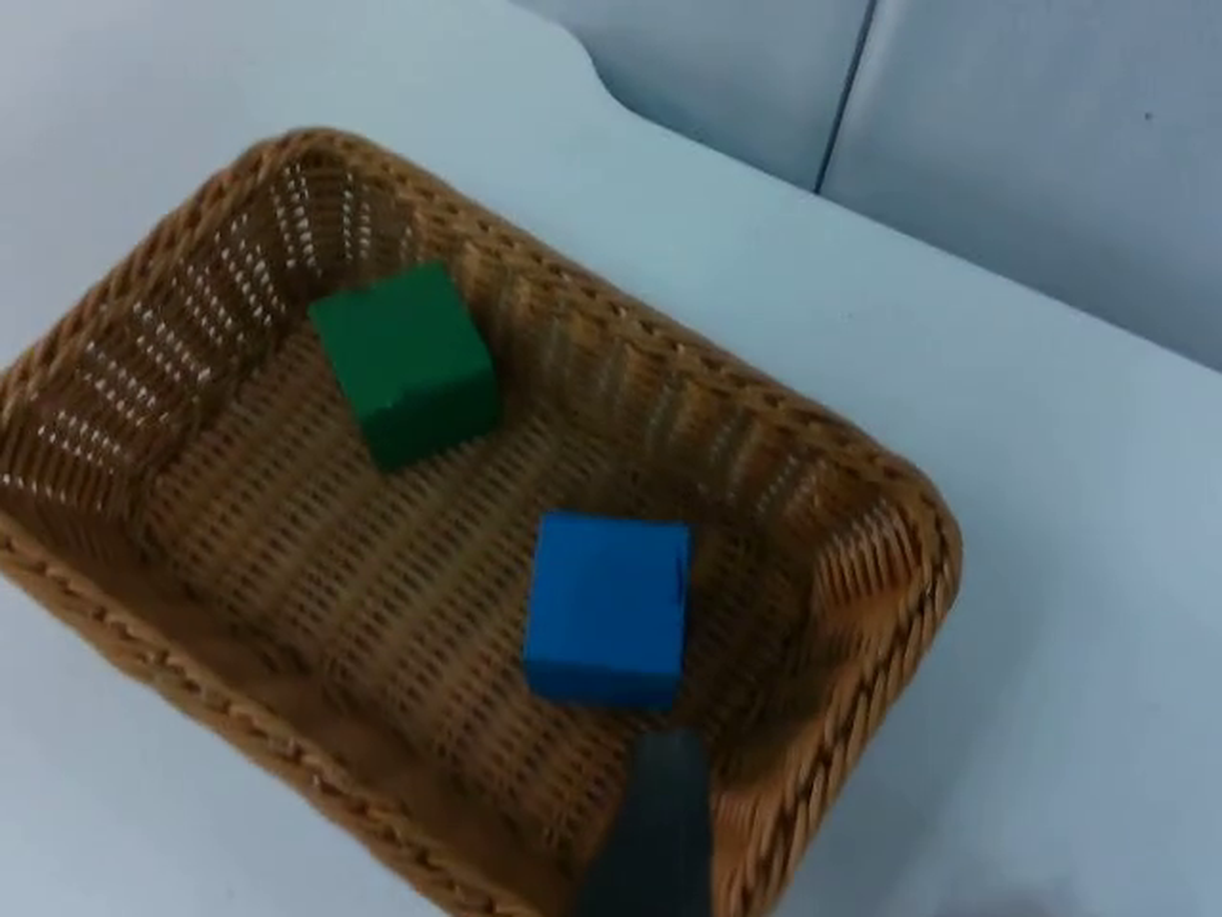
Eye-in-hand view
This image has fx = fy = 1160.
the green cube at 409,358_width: 4.9 cm
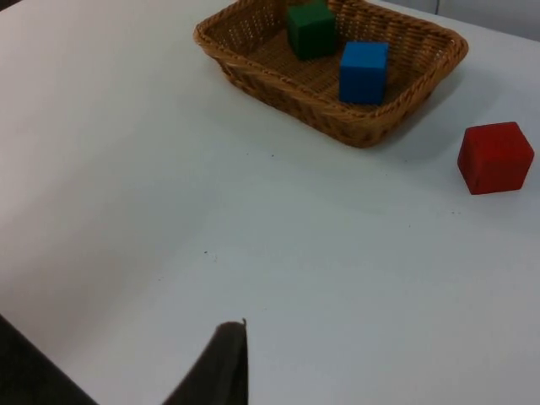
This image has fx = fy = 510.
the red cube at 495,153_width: 7.1 cm
